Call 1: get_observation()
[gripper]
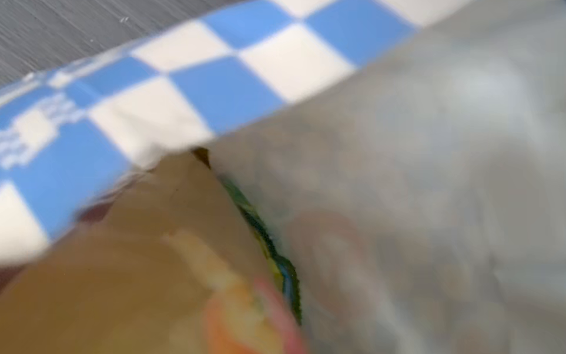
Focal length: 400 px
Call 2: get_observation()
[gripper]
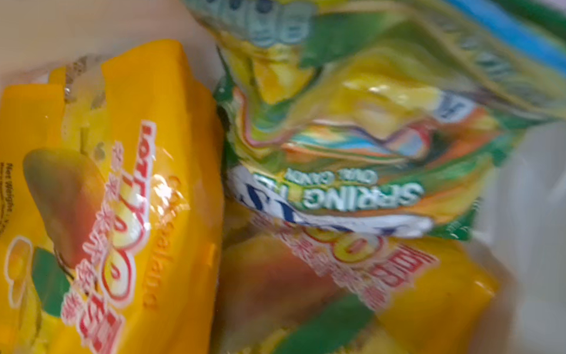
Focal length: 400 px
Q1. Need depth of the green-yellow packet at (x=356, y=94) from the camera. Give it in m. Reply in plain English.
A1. It's roughly 0.144 m from the lens.

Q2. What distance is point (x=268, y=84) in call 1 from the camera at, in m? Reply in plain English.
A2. About 0.054 m from the camera.

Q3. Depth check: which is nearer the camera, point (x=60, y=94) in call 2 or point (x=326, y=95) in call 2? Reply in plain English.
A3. I'd say point (x=326, y=95) in call 2.

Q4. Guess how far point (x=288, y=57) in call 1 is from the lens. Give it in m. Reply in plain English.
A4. Estimated at 0.057 m.

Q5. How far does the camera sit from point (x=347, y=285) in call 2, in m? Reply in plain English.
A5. 0.200 m from the camera.

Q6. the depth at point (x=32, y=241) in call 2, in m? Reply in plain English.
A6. 0.178 m or so.

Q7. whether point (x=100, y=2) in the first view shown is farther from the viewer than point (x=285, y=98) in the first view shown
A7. Yes

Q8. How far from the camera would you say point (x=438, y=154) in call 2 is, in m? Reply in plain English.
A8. The depth is 0.167 m.

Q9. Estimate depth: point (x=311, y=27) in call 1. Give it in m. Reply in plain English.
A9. Roughly 0.060 m.

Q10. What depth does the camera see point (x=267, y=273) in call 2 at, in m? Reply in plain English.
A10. Looks like 0.204 m.

